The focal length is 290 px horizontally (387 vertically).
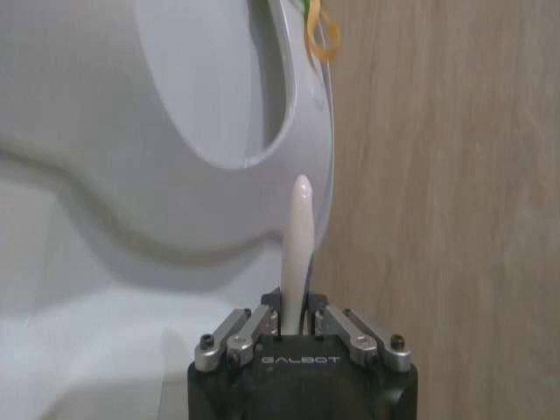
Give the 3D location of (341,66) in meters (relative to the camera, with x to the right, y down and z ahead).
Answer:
(0.178, -0.326, 0.843)

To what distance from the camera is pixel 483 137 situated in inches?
22.11

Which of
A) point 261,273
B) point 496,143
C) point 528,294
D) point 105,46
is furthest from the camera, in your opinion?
point 496,143

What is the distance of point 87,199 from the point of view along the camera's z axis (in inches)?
9.15

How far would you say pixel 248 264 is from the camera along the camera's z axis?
1.196 ft

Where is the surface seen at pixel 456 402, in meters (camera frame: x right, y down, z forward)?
(0.328, 0.267, 0.525)

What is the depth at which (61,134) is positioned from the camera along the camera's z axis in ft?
0.69

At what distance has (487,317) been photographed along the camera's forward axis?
1.677 ft

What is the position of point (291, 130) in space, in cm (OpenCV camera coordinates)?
(1.3, -8.0, 37.0)

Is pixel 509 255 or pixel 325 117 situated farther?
pixel 509 255

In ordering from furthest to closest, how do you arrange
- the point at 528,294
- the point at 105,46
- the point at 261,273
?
the point at 528,294 > the point at 261,273 > the point at 105,46

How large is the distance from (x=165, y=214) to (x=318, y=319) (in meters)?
0.17

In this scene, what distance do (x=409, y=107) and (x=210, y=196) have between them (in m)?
0.57

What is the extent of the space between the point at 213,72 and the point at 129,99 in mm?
158

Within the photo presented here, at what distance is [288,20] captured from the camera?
1.331ft

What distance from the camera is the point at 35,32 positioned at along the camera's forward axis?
0.648 feet

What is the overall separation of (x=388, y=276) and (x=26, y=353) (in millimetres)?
619

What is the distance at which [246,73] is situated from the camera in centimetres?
40.5

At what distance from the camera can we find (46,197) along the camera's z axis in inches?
8.51

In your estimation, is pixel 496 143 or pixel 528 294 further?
pixel 496 143

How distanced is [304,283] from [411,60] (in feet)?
2.20

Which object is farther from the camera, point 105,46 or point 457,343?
point 457,343

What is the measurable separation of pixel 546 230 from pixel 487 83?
0.24 m
